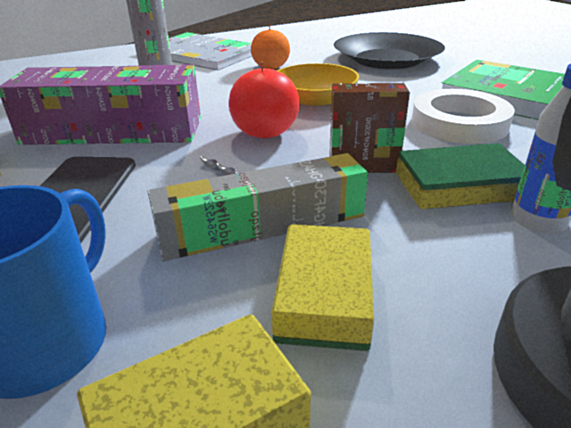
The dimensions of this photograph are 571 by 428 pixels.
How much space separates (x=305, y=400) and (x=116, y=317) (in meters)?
0.159

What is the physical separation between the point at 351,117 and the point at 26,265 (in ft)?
1.026

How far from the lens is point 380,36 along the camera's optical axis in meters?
0.876

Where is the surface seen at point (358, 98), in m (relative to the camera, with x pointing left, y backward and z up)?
(-0.068, -0.441, 0.108)

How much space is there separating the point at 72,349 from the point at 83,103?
33.8 centimetres

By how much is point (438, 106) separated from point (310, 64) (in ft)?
0.653

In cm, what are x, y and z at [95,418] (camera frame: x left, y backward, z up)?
(8.8, -21.9, -9.5)

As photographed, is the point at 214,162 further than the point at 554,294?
Yes

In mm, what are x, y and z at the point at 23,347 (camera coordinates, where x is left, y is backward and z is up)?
(141, -254, -72)

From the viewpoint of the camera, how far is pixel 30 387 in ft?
0.886

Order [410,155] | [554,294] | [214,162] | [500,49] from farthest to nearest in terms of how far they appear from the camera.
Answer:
[500,49] → [214,162] → [410,155] → [554,294]

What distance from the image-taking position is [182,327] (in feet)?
1.035

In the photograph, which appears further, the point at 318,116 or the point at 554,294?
the point at 318,116

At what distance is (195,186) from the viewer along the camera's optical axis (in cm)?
37.9

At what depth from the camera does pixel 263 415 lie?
0.219m

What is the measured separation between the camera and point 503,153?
0.458 meters

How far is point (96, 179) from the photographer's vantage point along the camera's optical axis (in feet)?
1.534

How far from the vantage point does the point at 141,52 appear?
2.399 ft

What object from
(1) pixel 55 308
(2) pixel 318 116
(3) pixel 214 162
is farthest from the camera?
(2) pixel 318 116

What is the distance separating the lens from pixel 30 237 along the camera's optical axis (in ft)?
1.004

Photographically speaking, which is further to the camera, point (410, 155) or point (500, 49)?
point (500, 49)

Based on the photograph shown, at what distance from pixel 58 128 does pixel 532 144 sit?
49.1 centimetres

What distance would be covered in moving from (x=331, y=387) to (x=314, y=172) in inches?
7.13
